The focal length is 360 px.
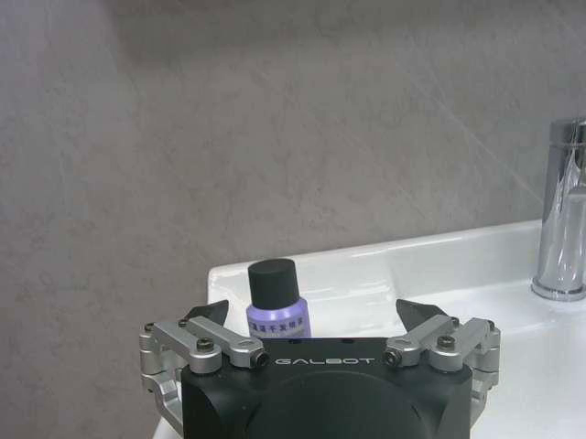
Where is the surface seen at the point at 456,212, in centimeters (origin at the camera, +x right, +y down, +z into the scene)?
(19.8, -1.3, 43.9)

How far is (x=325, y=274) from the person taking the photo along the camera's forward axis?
41.3 cm

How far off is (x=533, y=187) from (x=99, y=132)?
1.697 ft

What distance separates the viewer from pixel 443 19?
39.1cm

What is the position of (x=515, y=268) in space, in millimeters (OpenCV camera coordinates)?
(263, 54, 424)

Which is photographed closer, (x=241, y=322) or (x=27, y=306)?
(x=241, y=322)

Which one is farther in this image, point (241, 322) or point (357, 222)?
point (357, 222)

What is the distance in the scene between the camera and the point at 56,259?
1.387 feet

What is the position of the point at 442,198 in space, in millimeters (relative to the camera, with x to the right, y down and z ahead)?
(179, -30, 435)

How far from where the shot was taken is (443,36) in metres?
0.395

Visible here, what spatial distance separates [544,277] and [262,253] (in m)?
0.318

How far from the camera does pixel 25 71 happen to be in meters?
0.380

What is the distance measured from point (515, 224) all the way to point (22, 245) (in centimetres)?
59.3

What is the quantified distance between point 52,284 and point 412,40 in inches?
19.99

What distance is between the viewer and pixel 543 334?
0.344 m

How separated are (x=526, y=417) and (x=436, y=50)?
384mm

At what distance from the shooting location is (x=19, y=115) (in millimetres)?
389

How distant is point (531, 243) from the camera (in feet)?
1.397

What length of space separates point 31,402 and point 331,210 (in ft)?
1.511

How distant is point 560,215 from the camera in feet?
1.196

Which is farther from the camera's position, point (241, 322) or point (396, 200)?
point (396, 200)
